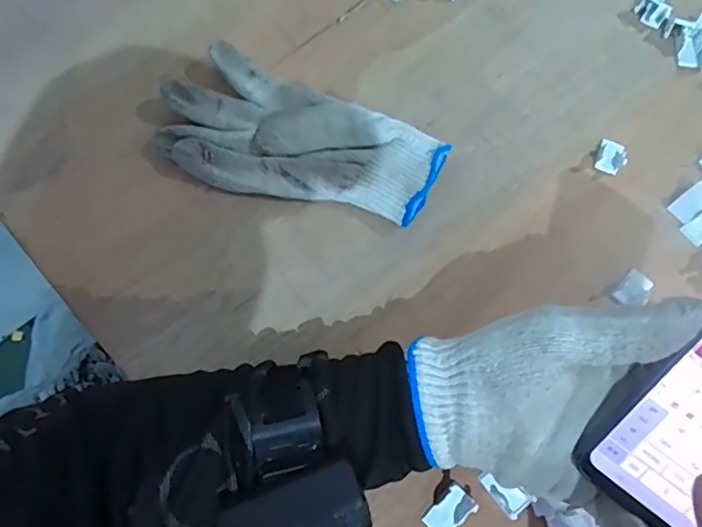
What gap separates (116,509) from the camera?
253 millimetres

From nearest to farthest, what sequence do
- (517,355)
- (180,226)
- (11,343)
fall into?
(517,355) < (180,226) < (11,343)

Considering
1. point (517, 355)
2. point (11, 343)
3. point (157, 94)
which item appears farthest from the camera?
point (11, 343)

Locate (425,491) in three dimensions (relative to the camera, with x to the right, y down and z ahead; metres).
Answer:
(0.046, 0.141, 0.335)

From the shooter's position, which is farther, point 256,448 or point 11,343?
point 11,343

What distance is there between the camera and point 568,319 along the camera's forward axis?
0.257 metres

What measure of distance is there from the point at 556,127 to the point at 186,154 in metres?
0.292

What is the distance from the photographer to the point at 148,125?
41.7 centimetres

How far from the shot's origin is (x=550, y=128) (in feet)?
1.436

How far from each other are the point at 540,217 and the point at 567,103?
4.40 inches

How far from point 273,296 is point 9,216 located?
0.672 feet

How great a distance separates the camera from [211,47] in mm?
426

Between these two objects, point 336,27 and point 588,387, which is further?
point 336,27

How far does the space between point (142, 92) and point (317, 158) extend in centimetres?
15.4

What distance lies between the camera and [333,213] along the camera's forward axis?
1.316ft

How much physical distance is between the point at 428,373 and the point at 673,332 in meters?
0.114

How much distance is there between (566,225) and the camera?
0.406 meters

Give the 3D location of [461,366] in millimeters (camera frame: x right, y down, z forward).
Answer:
(57, 53, 277)

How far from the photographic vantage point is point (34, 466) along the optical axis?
23.7cm

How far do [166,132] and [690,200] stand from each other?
0.399 metres

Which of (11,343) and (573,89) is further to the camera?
(11,343)

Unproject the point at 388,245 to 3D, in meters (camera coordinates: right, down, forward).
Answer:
(0.028, -0.013, 0.391)

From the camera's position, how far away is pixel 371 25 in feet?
1.531
